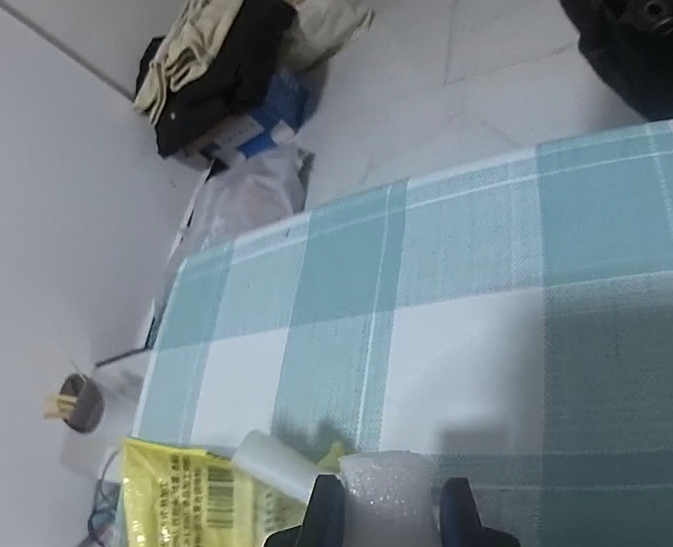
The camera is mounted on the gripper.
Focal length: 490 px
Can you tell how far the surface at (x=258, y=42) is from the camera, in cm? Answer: about 111.8 cm
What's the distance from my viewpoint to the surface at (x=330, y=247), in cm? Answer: about 28.8 cm
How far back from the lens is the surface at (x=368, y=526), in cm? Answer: about 10.8 cm
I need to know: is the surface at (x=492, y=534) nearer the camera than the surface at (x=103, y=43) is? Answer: yes
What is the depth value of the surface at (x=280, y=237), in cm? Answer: about 32.6 cm
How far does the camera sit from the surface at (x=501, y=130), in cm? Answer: about 87.0 cm
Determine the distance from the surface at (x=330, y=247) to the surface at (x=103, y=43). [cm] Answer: about 130.7 cm
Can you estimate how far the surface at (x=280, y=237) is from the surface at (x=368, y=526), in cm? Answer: about 23.9 cm
